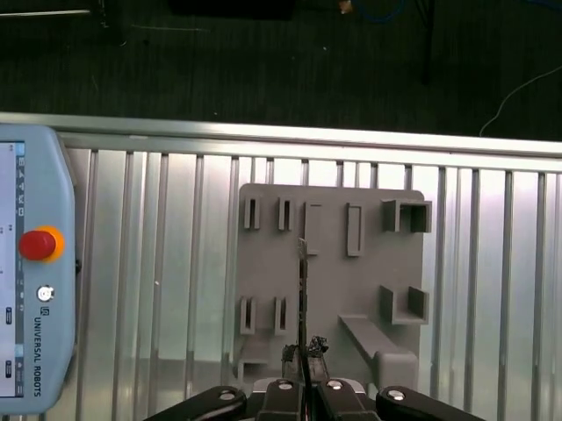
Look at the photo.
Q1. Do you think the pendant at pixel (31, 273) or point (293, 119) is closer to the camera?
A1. Going with the pendant at pixel (31, 273).

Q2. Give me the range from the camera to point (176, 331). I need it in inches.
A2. That's 15.2 in.

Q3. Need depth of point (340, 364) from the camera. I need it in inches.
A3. 15.2 in, roughly.

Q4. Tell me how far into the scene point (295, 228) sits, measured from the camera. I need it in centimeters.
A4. About 38.5 cm from the camera.

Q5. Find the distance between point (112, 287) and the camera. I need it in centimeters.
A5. Approximately 38.4 cm.

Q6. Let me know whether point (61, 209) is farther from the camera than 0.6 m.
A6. No.

